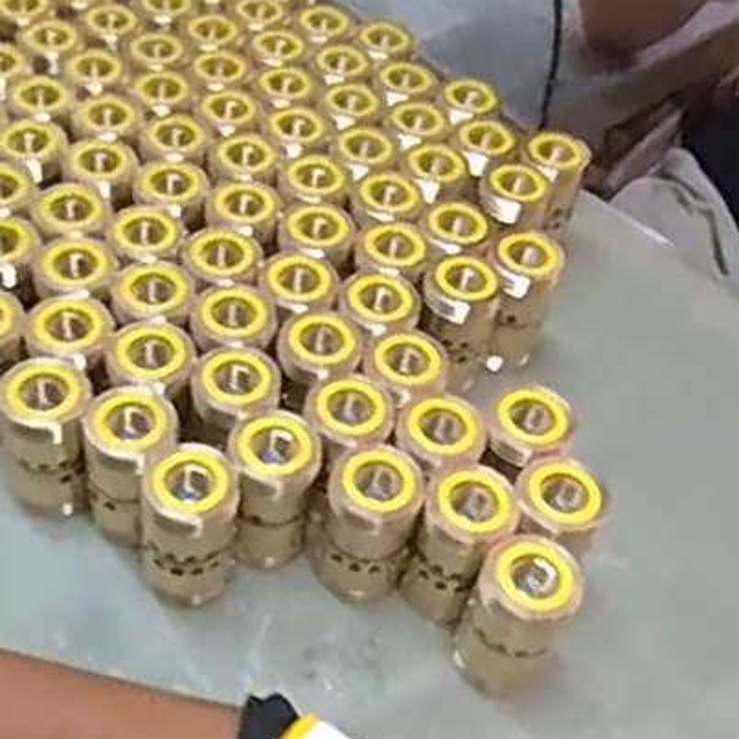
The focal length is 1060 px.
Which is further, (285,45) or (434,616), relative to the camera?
(285,45)

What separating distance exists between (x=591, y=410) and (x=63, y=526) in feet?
1.006

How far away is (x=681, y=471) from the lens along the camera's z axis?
612 millimetres

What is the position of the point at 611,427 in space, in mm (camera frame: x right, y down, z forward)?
(139, 34, 620)

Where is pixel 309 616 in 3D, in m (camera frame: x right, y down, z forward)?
(-0.028, 0.115, 0.488)

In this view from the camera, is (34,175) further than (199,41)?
No

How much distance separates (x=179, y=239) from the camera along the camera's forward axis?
1.795ft

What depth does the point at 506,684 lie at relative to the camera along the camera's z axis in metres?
0.484

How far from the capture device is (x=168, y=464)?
1.462 ft

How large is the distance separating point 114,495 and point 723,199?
65.7 centimetres

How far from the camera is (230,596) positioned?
488mm

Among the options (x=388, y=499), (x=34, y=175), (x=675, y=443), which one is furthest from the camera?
(x=675, y=443)

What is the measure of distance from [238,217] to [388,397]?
144 millimetres

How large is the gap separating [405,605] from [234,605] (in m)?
0.081

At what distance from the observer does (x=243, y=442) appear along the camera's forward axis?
464 millimetres

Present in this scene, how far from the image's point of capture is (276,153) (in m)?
0.612

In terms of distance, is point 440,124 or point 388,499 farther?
point 440,124

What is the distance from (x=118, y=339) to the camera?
49.1cm

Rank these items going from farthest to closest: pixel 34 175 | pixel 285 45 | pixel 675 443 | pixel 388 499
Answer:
pixel 285 45
pixel 675 443
pixel 34 175
pixel 388 499

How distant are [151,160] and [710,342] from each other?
1.168ft

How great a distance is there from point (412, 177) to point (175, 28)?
20.3 centimetres

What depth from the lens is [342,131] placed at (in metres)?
0.636

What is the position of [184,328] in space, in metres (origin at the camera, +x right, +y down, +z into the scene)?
(-0.089, -0.020, 0.504)
